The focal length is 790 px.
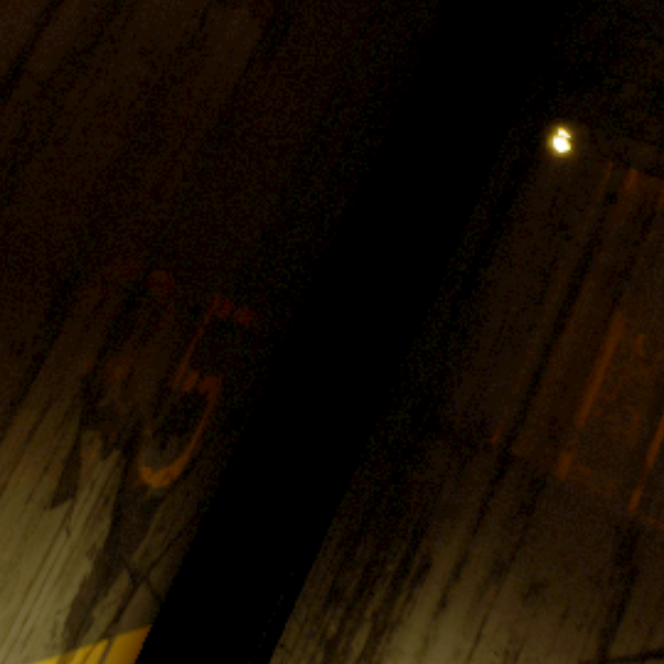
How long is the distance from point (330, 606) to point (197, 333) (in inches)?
58.7

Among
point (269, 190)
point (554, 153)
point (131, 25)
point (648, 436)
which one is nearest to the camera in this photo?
point (131, 25)

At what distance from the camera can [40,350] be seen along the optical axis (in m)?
2.33

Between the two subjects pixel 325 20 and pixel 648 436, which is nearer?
pixel 325 20

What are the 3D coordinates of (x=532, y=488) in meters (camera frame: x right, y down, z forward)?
(0.85, 0.62, 3.63)

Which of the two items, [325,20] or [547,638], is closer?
[325,20]

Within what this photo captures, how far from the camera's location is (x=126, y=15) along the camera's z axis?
198 cm

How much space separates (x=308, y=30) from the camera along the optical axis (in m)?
2.79

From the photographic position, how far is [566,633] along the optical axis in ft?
11.6

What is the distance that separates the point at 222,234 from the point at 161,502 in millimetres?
1188

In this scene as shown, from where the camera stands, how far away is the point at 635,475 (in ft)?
11.5

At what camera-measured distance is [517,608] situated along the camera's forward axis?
11.8ft

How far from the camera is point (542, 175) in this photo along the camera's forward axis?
378cm

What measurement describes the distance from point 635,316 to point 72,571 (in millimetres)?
2505

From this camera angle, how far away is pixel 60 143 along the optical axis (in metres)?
2.00

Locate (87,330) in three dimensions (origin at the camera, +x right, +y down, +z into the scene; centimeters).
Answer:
(-76, -2, 248)

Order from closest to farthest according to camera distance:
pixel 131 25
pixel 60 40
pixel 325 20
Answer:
1. pixel 60 40
2. pixel 131 25
3. pixel 325 20

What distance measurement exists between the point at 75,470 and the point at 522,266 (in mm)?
2158

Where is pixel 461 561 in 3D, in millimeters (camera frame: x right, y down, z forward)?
(545, 925, 3689)

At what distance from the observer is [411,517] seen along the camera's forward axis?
3.78m

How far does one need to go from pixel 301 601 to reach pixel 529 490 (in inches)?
45.1

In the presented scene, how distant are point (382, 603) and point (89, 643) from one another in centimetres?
123

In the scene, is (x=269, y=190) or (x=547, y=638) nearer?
(x=269, y=190)
